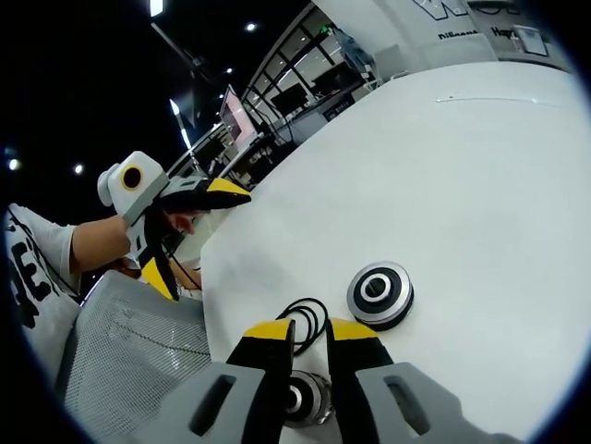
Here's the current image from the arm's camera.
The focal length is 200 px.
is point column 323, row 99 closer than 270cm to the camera Yep.
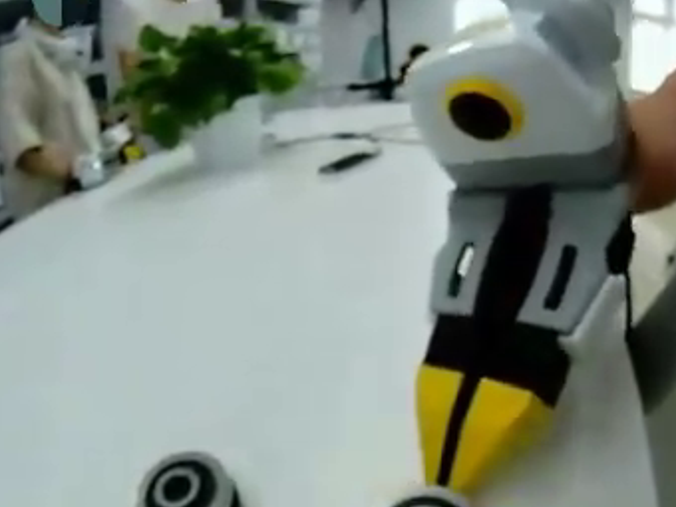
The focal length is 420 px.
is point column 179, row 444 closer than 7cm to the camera Nope.
